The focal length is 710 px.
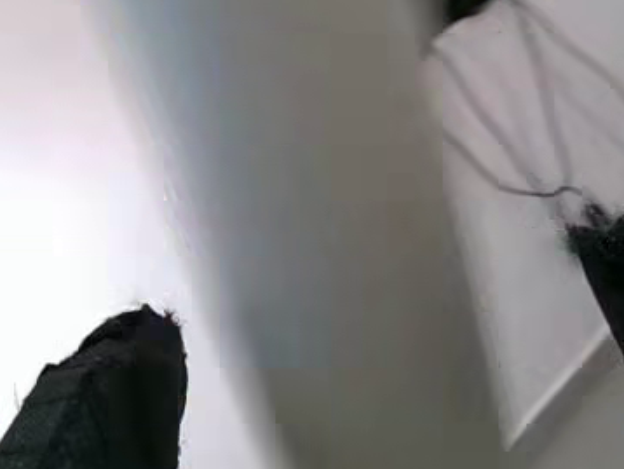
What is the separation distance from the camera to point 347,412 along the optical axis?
0.085m

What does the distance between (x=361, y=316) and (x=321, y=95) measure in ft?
0.086

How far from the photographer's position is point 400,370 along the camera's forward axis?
0.278 ft

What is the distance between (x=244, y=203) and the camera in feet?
0.267

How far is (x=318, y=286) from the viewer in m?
0.082

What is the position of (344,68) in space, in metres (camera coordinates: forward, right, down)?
(0.082, 0.004, -0.019)

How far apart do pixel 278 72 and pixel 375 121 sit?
0.013 meters

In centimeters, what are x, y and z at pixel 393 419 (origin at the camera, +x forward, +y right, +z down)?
(8.6, 1.0, 2.2)

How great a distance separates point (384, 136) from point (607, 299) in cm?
4.3

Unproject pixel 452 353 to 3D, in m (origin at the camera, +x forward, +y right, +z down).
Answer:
(0.087, 0.017, 0.015)

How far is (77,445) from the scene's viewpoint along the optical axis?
73mm

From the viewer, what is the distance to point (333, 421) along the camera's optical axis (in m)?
0.086

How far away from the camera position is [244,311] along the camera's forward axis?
0.084 metres

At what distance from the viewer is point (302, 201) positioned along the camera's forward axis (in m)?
0.081

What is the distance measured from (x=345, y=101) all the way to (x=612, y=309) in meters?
0.049

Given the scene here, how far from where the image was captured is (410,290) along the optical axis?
0.084 m
